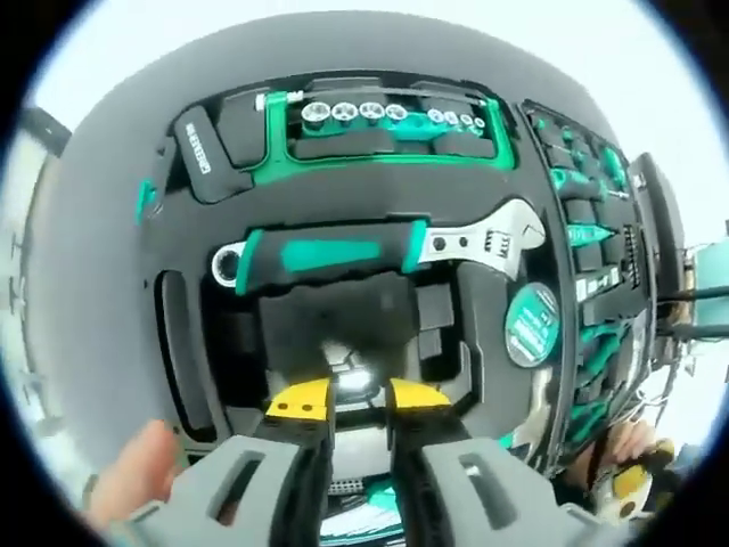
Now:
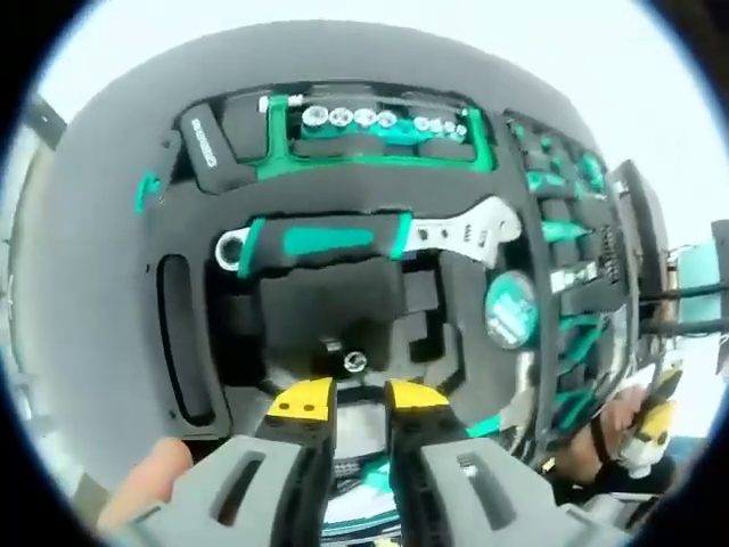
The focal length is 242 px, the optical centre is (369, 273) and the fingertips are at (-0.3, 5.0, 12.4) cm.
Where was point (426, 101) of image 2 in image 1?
[440, 92]
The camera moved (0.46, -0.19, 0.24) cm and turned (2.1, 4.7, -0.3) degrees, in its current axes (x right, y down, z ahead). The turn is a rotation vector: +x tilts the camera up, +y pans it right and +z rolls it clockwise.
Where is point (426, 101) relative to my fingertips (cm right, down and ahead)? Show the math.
Match in image 1: (440, 92)
Lens distortion: too large to triangulate
Estimated depth ≈ 13.3 cm
Right of the camera ≈ 4.0 cm
Down from the camera ≈ -11.9 cm
From the fingertips = (right, down, depth) - fingertips = (4.0, -11.9, 13.3) - (-0.3, 5.0, 12.4) = (4.3, -16.9, 0.9) cm
Between the fingers? no
